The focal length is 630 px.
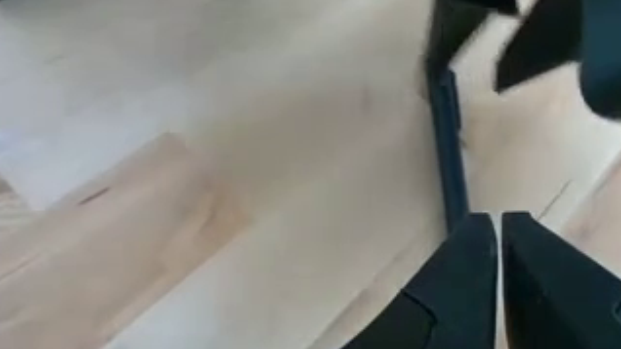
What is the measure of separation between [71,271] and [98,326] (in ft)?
0.061

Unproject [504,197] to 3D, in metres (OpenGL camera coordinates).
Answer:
(0.086, -0.011, -0.272)

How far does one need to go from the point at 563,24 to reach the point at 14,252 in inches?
7.84

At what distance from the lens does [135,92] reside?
23.8 centimetres

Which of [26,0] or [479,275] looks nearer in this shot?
[479,275]

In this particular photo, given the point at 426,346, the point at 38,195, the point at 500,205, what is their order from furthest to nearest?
the point at 500,205, the point at 38,195, the point at 426,346

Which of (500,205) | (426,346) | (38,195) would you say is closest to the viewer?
(426,346)

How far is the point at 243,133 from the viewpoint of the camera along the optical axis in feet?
0.805

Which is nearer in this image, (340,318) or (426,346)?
(426,346)

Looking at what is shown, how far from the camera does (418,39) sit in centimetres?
28.9

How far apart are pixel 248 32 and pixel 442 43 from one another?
7.9 cm

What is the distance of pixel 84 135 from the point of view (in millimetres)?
228

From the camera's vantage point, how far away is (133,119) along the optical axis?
0.771ft

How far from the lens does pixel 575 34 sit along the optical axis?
220 mm

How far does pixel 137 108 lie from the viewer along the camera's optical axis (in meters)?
0.237

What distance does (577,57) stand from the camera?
0.226 meters

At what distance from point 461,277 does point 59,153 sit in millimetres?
177

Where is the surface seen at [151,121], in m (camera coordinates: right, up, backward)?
(-0.054, 0.019, -0.236)

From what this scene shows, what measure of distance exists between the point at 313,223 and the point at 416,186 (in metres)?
0.048

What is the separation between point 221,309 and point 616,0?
0.513 feet

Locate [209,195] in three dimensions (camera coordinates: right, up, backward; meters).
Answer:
(-0.034, -0.007, -0.233)

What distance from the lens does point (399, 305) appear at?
0.072 meters

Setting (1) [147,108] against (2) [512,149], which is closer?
(1) [147,108]
